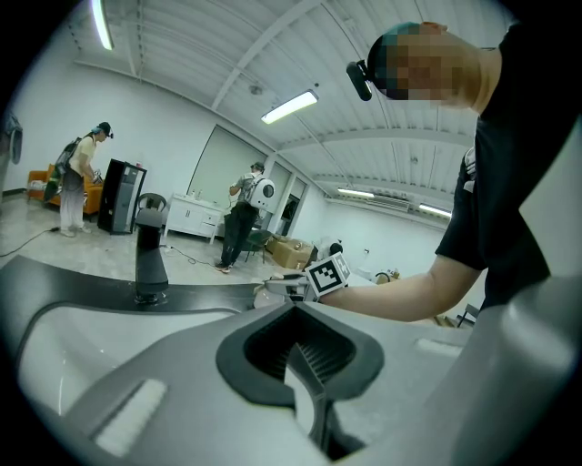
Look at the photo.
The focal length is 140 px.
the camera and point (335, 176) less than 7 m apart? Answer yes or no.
yes
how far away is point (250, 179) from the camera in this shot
1.77 m
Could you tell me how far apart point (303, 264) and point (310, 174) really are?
2.88 m
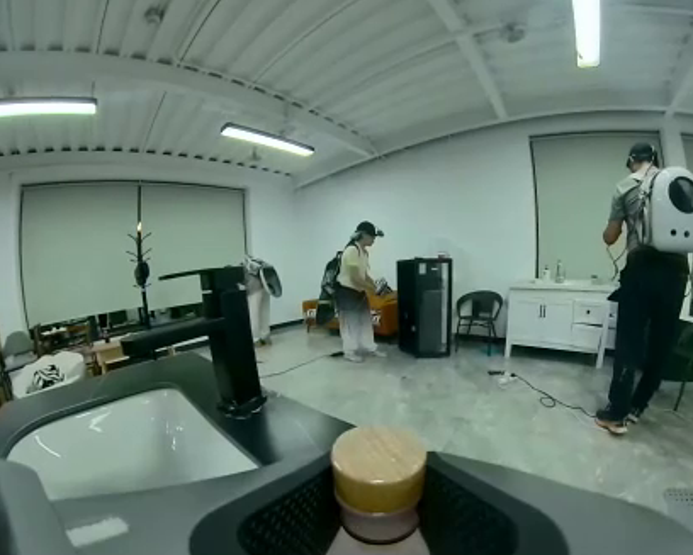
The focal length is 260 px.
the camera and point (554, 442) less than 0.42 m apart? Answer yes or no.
no
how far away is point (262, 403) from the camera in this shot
0.31 m
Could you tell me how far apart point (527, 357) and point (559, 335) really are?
0.41 m
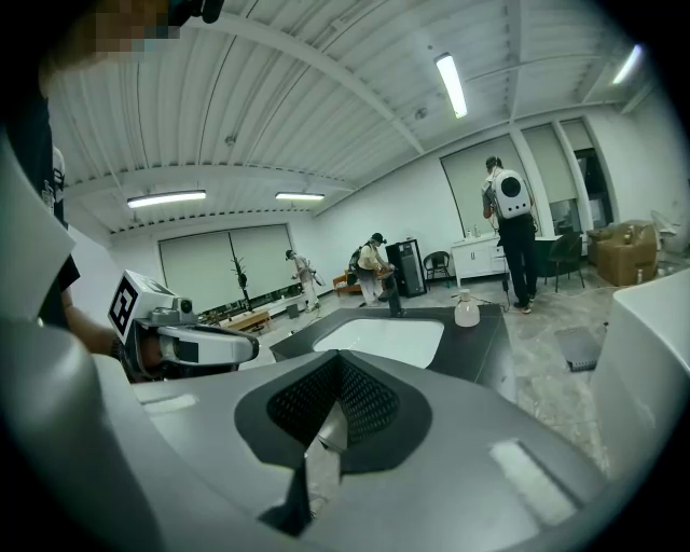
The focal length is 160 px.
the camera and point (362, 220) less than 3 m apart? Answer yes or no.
no
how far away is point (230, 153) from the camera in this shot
1.66 m
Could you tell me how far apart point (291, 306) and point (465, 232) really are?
4.04 m
